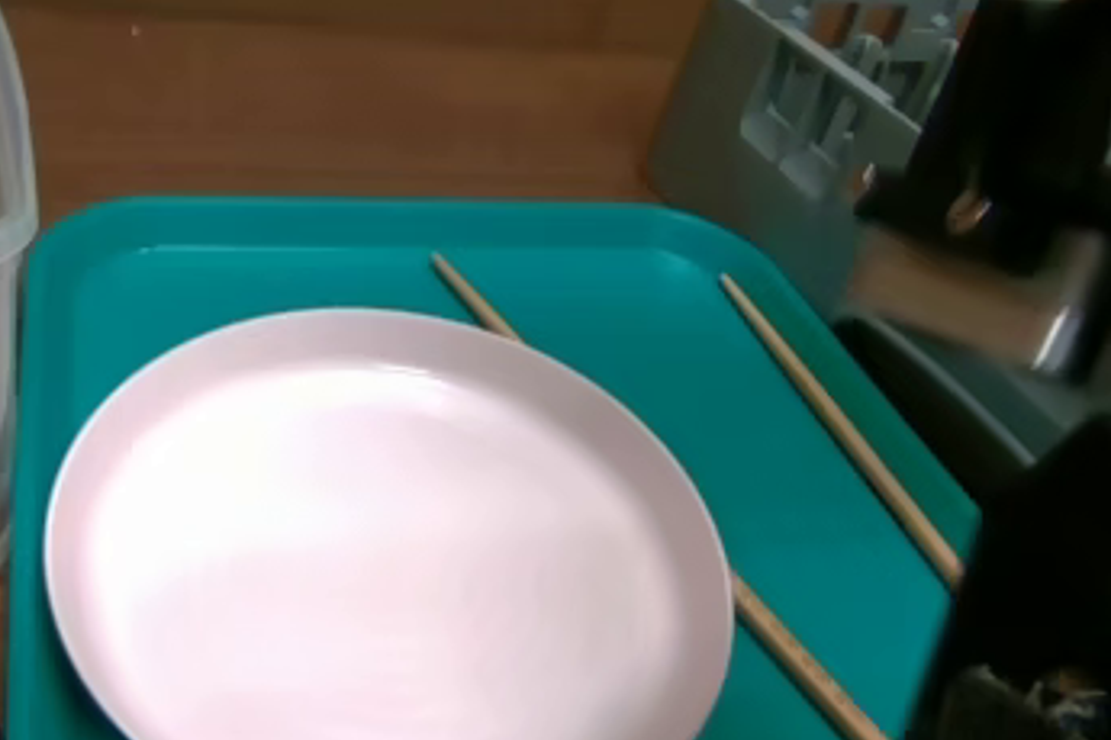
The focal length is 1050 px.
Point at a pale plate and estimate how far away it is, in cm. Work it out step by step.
Location: (394, 603)
Endpoints: (45, 535), (727, 633)
Span in pixels = sqrt((727 - 45)^2 + (633 - 535)^2) = 689 px
Physical span ≈ 18.1 cm
Depth = focal length * physical span / span in pixels = 1050 * 18.1 / 689 = 27.6 cm
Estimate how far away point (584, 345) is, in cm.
40.0
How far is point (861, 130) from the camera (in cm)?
40.6
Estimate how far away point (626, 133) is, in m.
0.562
